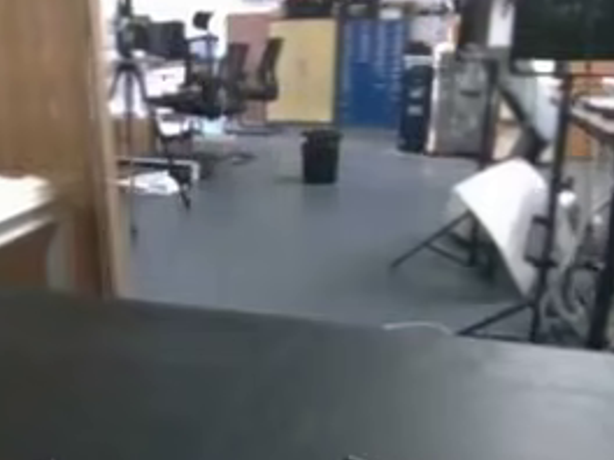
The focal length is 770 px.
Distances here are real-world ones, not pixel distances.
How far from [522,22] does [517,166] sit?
1.421m

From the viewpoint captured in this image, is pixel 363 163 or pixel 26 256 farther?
pixel 363 163

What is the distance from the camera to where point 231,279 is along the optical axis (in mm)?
3404

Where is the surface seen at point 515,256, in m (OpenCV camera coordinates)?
(0.817, 0.117, 3.281)

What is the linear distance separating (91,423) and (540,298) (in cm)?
208.6

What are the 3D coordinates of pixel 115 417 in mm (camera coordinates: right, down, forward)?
(-123, 120, 474)

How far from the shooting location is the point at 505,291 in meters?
3.344

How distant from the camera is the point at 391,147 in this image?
23.059 ft

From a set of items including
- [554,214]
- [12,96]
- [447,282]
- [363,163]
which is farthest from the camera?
[363,163]

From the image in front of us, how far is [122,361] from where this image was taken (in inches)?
21.88

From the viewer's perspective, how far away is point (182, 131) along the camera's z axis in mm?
6869

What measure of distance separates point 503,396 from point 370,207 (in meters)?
4.308

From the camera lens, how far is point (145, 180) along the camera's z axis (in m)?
5.314

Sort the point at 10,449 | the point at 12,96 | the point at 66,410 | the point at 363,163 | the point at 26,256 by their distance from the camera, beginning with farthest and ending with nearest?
the point at 363,163, the point at 12,96, the point at 26,256, the point at 66,410, the point at 10,449

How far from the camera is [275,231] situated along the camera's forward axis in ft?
13.919

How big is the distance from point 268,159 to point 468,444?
6.034m

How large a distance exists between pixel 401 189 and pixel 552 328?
2900 millimetres

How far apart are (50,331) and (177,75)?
6.560 metres

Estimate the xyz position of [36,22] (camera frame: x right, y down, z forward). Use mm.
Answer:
(-545, -420, 1505)

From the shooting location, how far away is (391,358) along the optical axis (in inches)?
22.93

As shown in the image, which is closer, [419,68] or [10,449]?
[10,449]

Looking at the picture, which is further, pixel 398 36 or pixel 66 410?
pixel 398 36

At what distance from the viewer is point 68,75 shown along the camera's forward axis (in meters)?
1.534
